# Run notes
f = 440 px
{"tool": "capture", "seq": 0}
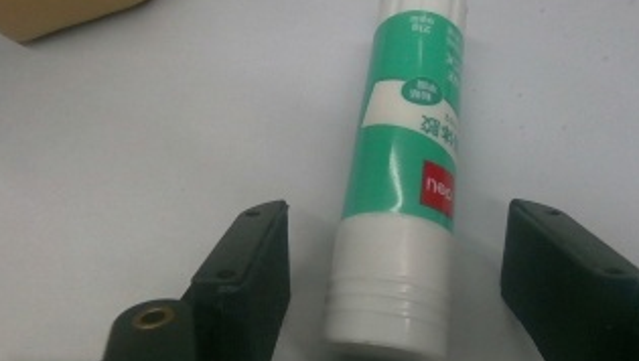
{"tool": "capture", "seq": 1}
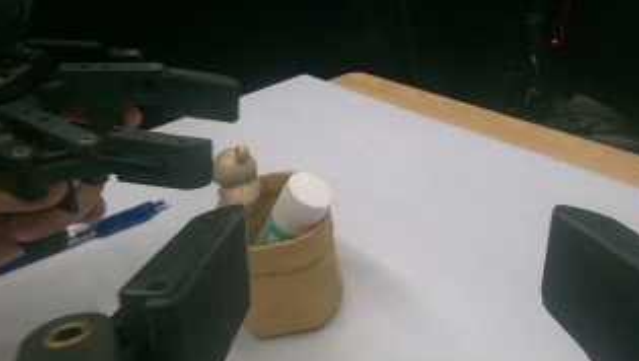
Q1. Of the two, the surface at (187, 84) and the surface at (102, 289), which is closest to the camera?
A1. the surface at (187, 84)

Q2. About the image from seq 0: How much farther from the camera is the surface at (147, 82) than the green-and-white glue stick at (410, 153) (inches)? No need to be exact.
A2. 2 inches

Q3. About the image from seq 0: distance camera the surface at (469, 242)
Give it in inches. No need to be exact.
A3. 4 inches

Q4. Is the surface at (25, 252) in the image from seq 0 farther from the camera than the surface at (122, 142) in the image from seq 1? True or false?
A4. false

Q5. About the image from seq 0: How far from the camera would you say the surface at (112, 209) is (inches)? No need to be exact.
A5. 5 inches

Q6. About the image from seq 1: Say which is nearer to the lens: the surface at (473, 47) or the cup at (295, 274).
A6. the cup at (295, 274)

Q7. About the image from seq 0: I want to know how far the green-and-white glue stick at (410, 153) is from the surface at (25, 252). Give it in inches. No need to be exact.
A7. 4 inches

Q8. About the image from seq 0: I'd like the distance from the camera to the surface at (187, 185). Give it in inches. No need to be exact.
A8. 5 inches

